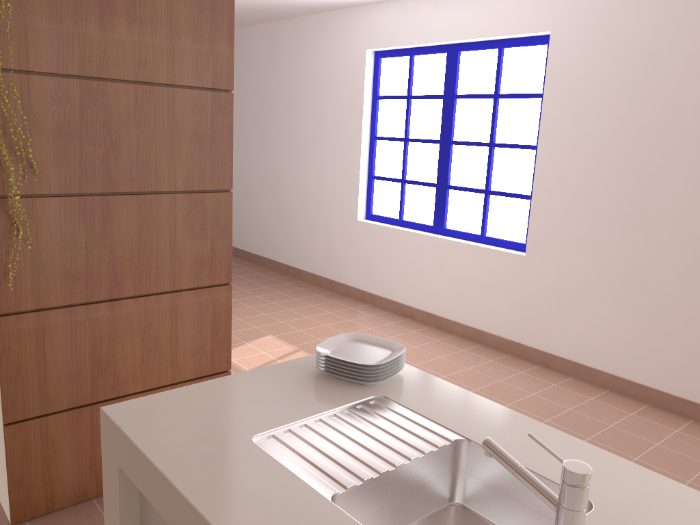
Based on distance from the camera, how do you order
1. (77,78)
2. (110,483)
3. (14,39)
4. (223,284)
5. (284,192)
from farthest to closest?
(284,192), (223,284), (77,78), (14,39), (110,483)

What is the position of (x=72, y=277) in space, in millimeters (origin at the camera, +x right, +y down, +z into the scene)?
(-998, 55, 2177)

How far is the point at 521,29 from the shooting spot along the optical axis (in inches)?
155

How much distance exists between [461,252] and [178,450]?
348cm

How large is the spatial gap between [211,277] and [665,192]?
2515mm

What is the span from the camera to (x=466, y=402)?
156 cm

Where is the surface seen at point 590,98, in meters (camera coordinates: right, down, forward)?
(1.45, -0.99, 3.64)

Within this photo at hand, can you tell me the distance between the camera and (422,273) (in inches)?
190

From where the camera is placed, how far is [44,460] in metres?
2.23

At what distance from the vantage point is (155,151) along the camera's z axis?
229 cm

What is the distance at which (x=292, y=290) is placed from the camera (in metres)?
5.65

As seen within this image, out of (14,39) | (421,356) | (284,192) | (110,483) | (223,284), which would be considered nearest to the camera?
(110,483)

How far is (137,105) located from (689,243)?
2.88m

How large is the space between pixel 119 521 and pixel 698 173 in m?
3.19

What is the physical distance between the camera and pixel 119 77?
215cm

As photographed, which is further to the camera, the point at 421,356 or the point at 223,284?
the point at 421,356

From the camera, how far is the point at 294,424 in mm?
1404

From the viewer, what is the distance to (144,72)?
7.23ft

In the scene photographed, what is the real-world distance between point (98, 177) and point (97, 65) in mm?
385

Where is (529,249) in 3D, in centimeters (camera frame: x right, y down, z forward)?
(120, -8, 406)

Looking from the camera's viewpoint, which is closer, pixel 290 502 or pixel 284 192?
pixel 290 502

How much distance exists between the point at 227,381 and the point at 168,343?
96 cm

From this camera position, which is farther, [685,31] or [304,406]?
[685,31]
